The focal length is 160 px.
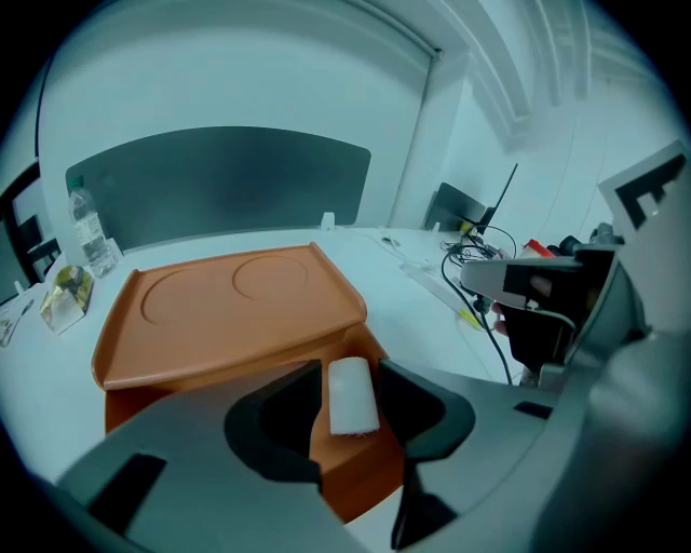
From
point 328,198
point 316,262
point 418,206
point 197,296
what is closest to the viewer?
point 197,296

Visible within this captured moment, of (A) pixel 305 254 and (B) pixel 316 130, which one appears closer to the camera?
(A) pixel 305 254

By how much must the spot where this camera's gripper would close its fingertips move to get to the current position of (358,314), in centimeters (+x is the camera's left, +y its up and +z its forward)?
(-0.4, 1.7, 4.8)

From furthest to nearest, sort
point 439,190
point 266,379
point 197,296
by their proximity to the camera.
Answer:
point 439,190
point 197,296
point 266,379

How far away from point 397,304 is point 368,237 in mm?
306

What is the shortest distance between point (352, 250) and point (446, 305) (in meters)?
0.264

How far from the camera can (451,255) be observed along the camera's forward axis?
22.30 inches

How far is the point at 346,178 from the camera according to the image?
16.86 inches

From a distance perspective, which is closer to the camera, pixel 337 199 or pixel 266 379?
pixel 266 379

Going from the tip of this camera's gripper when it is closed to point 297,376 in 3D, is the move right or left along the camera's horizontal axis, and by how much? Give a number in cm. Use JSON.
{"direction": "left", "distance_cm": 3.2}

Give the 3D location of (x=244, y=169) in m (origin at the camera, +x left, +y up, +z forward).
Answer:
(0.230, 0.246, 0.290)

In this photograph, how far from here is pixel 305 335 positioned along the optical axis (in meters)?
0.132

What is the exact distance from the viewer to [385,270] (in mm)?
380

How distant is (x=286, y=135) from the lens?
0.948 feet

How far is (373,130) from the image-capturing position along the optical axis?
588 millimetres

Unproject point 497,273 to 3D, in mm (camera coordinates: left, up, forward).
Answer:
(-115, 4, 99)

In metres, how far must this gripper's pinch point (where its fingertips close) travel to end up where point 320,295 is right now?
0.078

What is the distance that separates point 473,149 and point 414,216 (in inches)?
22.82

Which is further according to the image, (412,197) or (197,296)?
(412,197)

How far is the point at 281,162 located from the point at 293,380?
43.2cm

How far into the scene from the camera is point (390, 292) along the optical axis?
31.6cm

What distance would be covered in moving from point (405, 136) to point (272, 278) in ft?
3.196

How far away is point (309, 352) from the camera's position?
0.600 feet

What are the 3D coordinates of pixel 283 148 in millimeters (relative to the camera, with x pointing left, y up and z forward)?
(147, 301, 304)

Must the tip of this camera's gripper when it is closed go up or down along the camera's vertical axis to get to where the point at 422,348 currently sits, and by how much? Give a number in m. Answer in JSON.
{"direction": "down", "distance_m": 0.051}

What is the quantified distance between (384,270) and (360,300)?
0.235 m

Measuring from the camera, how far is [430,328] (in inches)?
10.01
